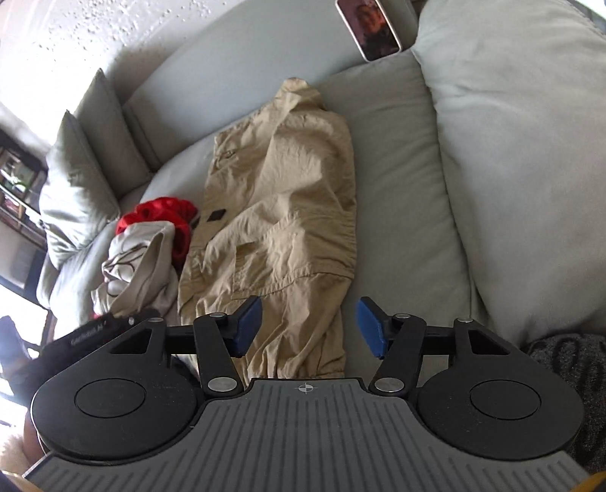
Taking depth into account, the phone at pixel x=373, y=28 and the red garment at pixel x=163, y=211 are 0.515m apart.
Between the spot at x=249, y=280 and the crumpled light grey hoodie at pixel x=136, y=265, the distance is 0.245m.
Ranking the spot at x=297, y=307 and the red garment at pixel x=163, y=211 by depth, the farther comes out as the red garment at pixel x=163, y=211.
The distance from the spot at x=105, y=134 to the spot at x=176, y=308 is 0.786m.
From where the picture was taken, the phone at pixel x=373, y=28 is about 0.395m away.
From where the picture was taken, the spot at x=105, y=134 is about 0.716m away.
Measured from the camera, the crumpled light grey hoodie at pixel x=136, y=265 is 0.373m away.
